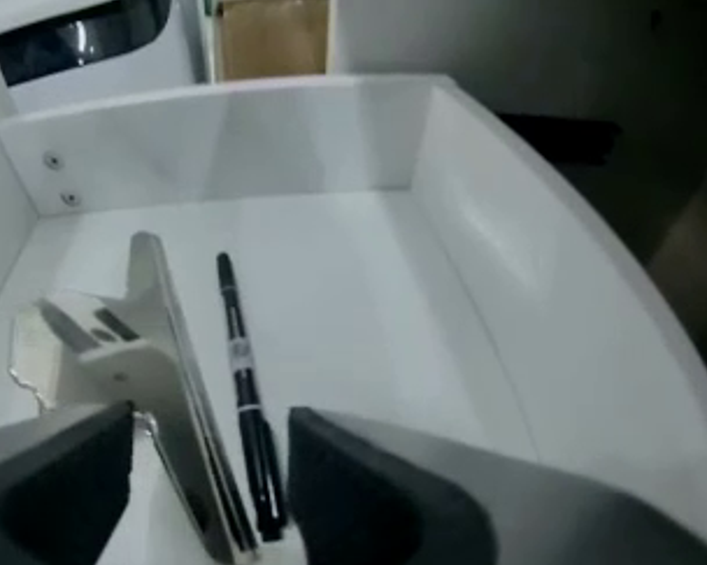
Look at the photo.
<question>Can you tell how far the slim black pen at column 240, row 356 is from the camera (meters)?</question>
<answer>0.160 m</answer>
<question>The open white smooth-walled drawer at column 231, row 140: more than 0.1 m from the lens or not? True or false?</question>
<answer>true</answer>
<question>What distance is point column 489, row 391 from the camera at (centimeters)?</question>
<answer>18.1 cm</answer>
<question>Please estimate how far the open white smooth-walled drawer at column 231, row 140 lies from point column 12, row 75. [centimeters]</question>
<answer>53.9 cm</answer>
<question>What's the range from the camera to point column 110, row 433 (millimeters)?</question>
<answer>80 mm</answer>
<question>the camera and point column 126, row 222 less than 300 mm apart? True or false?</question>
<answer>true</answer>
